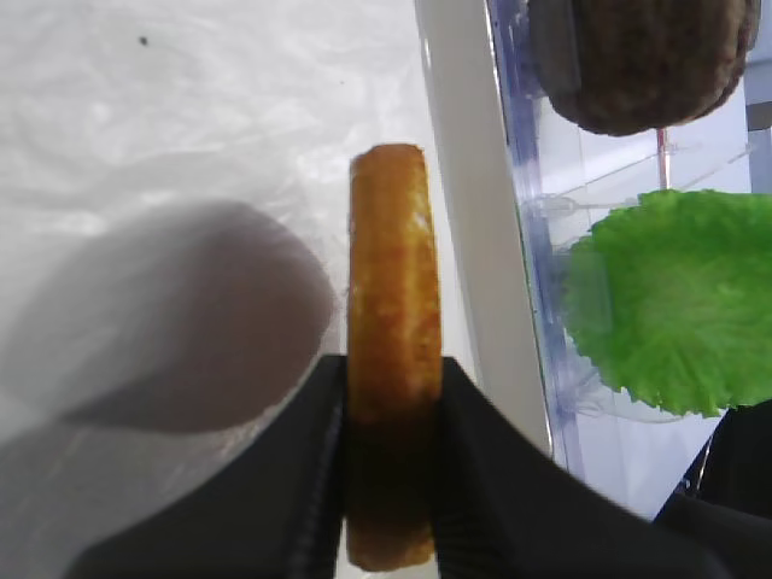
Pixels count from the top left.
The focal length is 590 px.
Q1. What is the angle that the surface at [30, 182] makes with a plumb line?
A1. About 90°

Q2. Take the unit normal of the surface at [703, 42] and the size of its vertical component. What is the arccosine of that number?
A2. About 85°

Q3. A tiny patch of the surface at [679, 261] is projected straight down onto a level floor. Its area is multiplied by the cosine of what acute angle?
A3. About 71°

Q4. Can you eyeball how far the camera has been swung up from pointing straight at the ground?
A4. About 43°

